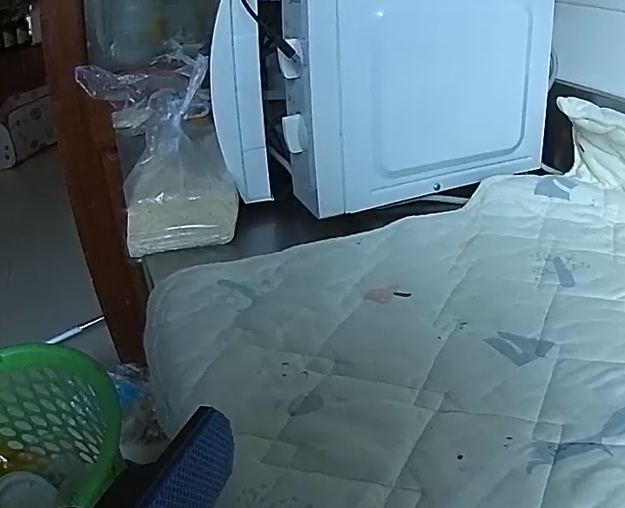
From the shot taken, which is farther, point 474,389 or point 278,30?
point 278,30

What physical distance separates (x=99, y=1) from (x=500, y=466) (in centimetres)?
123.8

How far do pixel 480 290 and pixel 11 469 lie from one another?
0.541m

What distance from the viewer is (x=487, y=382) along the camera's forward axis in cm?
32.6

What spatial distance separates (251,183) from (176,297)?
0.623 ft

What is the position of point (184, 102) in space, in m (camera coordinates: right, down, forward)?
(-0.152, -0.170, 0.590)

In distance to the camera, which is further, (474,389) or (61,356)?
(61,356)

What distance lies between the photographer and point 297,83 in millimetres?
503

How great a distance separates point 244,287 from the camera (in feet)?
1.487

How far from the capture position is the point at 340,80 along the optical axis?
1.573ft

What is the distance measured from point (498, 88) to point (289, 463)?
447 millimetres

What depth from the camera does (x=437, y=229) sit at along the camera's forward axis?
513mm

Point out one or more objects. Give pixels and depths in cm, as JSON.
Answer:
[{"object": "quilt", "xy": [619, 366], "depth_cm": 31.9}]

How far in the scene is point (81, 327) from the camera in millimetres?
1693

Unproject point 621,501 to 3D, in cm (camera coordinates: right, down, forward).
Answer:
(15.7, 13.4, 22.7)

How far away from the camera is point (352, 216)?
56.8 centimetres

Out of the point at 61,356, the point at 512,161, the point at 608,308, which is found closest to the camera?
the point at 608,308

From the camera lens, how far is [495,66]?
1.726ft
